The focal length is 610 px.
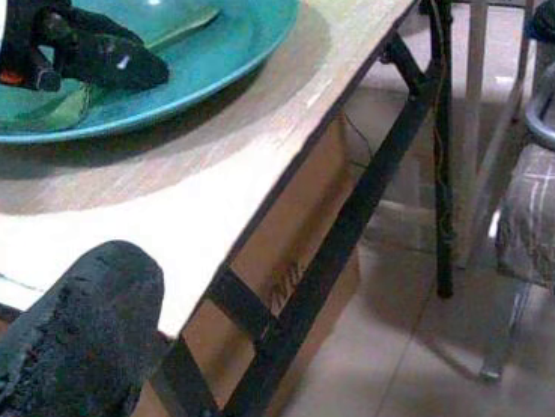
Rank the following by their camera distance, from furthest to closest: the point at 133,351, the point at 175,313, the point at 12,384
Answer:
1. the point at 175,313
2. the point at 133,351
3. the point at 12,384

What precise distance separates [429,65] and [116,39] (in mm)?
478

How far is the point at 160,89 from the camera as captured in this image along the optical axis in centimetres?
38.3

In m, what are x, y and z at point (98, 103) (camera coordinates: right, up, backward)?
(-0.110, 0.065, -0.384)

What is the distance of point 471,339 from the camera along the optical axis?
37.50 inches

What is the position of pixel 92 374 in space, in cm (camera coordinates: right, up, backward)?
(-2.2, -2.0, -7.4)

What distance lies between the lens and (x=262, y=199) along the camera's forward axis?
294 millimetres

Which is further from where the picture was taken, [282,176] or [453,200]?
[453,200]

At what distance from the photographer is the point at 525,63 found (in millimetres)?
1142

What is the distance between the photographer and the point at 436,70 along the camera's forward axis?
2.371ft

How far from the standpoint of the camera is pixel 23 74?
1.112 feet

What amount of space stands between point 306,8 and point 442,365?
668mm

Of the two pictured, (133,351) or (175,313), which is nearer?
(133,351)

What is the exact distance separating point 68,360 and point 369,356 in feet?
3.099

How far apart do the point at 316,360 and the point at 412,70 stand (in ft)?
1.692

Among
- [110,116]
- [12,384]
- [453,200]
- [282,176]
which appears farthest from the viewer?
[453,200]

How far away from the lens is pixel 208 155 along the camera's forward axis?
1.076ft

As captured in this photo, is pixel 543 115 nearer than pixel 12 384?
No

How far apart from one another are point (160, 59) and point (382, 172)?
327mm

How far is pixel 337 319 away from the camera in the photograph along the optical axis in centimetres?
103.1

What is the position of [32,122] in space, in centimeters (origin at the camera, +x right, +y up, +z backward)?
(-14.4, 5.1, -37.0)

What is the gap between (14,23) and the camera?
1.073 feet

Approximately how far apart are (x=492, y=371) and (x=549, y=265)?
29.6cm
